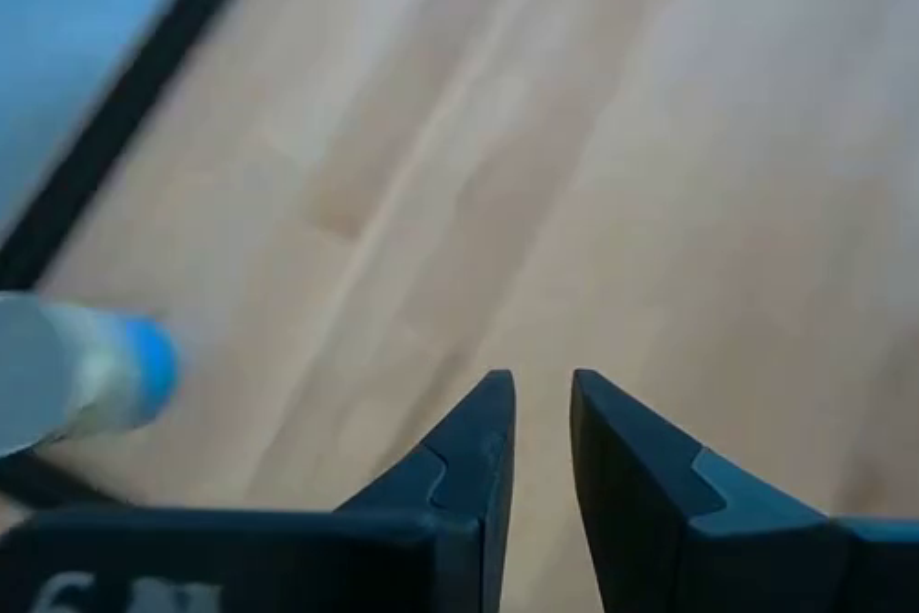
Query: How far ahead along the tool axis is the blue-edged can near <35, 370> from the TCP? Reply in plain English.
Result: The blue-edged can near <35, 370> is 12.2 cm ahead.
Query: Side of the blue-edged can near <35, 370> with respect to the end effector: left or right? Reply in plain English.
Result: Left, no doubt.
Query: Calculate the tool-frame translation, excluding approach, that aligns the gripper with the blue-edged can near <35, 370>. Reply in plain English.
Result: It's 19.7 cm left and 5.9 cm down in the gripper's frame.
